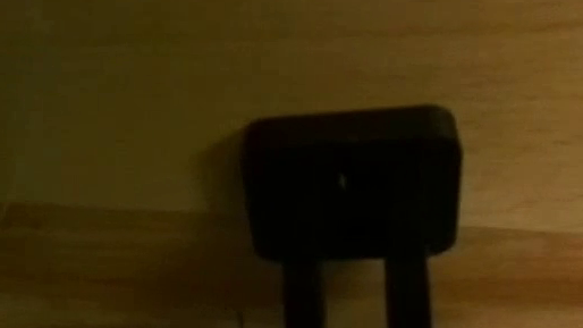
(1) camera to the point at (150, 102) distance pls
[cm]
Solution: 15.9 cm
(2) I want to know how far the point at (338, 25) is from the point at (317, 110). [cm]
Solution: 1.7 cm
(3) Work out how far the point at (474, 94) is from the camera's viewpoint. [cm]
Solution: 15.8 cm
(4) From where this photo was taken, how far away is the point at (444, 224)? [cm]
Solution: 16.0 cm
